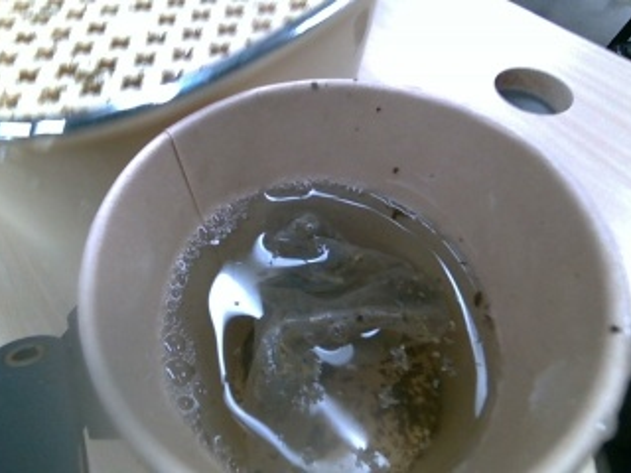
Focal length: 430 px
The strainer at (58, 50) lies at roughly 12cm from the camera.
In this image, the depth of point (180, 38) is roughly 13cm.
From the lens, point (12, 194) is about 22cm away.
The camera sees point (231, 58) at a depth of 13cm.
